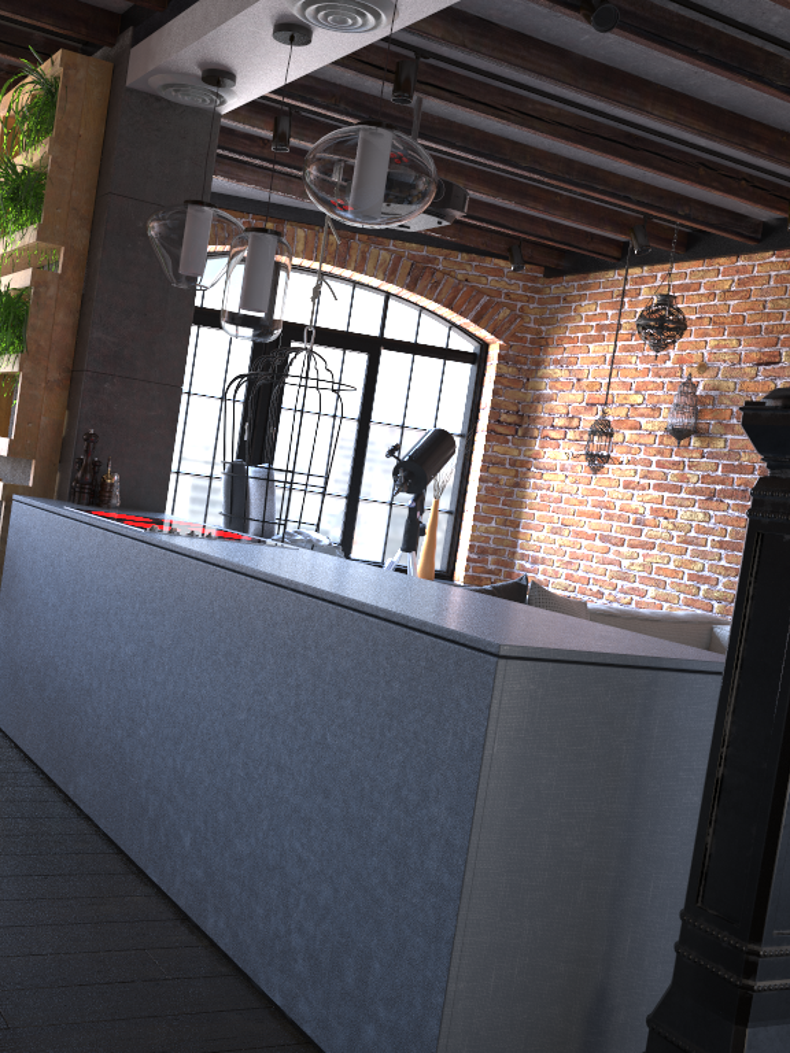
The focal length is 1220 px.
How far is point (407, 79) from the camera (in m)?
4.581
